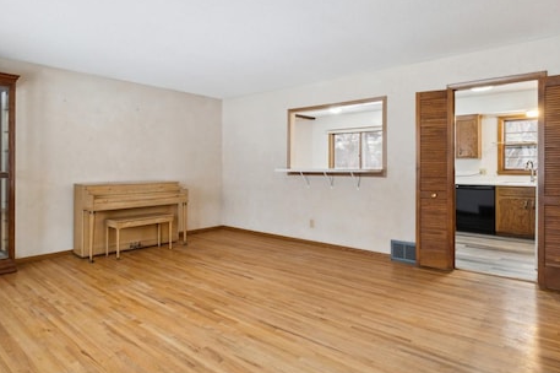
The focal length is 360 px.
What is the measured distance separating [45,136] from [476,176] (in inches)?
287

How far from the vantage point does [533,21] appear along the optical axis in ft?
10.4

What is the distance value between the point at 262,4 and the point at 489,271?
384 cm

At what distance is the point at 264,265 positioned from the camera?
4.43 metres

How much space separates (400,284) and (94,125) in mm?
4433

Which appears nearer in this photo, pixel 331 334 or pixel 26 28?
pixel 331 334

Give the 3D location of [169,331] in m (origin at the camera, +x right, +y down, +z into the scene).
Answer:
(-0.80, 1.04, 2.65)

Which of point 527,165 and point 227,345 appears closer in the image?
point 227,345

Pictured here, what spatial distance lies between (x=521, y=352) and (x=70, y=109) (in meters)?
5.36

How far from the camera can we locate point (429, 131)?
14.4 ft

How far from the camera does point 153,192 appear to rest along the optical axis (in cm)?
535

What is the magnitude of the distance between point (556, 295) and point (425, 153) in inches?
72.0

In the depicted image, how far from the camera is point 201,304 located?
3.16m

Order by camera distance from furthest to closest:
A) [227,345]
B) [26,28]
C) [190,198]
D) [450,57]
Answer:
[190,198] → [450,57] → [26,28] → [227,345]

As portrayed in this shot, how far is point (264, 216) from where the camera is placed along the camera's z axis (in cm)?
624

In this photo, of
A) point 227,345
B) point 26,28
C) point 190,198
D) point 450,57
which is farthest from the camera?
point 190,198

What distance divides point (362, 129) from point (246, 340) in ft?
19.1

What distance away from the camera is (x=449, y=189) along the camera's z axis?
169 inches

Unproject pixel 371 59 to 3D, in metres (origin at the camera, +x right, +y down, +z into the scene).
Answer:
(1.10, -1.55, 4.29)

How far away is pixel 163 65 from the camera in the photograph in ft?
14.6

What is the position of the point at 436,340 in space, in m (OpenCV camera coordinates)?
(1.07, 1.04, 2.62)

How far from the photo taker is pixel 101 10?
2.80 meters

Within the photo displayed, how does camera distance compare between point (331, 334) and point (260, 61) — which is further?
point (260, 61)
